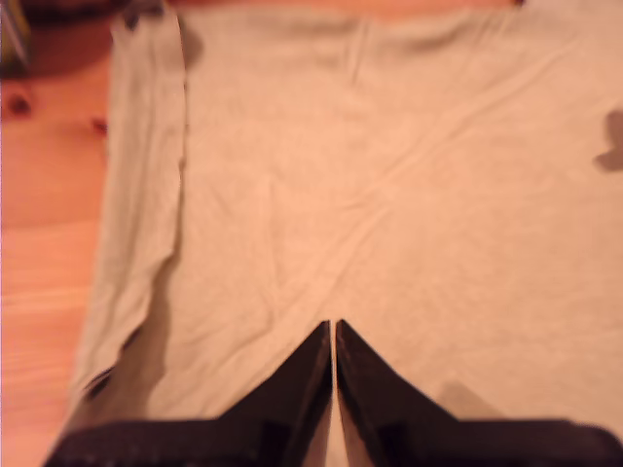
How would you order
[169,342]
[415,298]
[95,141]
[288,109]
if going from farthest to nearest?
[288,109] → [95,141] → [415,298] → [169,342]

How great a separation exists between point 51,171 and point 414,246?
0.23 meters

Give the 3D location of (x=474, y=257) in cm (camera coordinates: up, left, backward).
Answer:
(-1.2, -9.6, -26.3)

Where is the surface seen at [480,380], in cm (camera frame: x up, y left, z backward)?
(-7.2, -8.3, -22.0)

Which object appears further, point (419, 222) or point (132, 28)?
point (132, 28)

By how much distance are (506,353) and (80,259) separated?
23.7cm

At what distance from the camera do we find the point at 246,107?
323 mm

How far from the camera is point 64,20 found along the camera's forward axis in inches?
14.48

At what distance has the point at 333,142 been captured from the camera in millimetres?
310

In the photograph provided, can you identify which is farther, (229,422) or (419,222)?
(419,222)

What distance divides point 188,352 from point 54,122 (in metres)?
0.20

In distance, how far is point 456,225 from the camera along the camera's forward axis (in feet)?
0.91

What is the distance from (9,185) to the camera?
10.68 inches

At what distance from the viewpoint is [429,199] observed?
0.29 m

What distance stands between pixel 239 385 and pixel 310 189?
13.0 centimetres

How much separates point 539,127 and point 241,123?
0.23 meters

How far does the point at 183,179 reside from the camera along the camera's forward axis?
27.8 centimetres

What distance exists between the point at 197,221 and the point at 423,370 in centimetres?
15.2

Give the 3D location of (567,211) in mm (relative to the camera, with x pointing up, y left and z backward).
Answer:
(17, -167, -292)

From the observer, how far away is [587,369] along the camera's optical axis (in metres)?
0.23

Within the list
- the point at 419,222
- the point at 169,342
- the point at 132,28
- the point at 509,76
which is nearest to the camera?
the point at 169,342

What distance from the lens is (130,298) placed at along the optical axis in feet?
0.73

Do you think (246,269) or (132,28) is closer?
(246,269)
